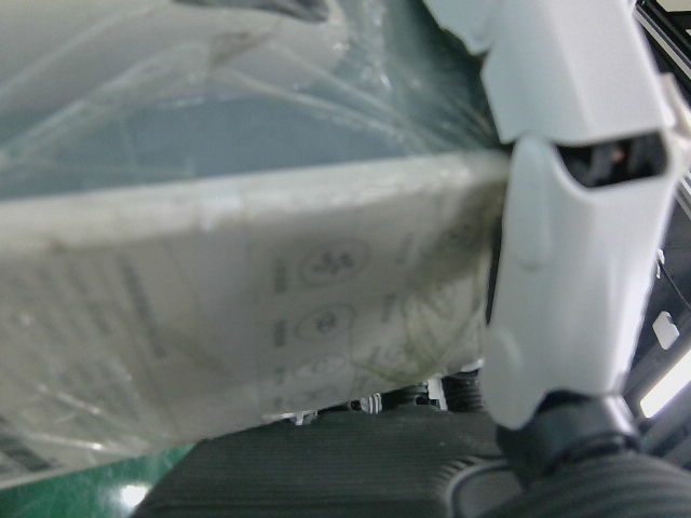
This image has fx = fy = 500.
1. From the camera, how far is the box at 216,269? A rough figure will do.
19 cm
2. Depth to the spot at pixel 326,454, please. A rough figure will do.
20 cm
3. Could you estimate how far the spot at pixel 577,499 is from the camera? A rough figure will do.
13 cm
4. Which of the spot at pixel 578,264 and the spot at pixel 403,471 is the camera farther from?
The spot at pixel 403,471
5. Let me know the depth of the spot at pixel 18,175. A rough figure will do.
16 cm
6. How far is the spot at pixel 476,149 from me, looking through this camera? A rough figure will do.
16 cm
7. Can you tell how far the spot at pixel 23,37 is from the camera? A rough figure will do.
18 cm
